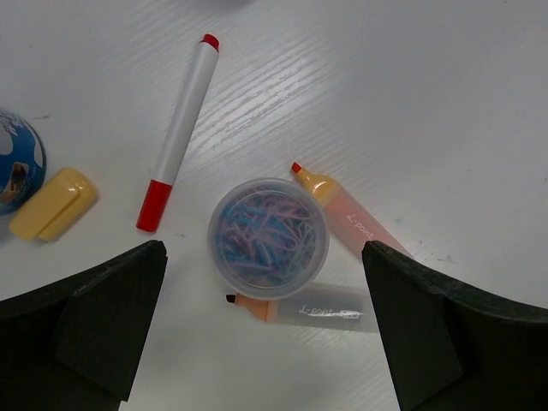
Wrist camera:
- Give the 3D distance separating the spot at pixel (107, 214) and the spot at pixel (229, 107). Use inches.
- About 3.9 in
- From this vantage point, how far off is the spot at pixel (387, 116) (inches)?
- About 8.5 in
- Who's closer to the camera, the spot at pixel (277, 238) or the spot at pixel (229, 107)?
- The spot at pixel (277, 238)
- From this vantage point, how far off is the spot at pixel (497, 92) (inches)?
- About 8.8 in
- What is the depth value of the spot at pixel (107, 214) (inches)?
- About 7.8 in
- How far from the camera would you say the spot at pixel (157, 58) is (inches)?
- About 7.9 in
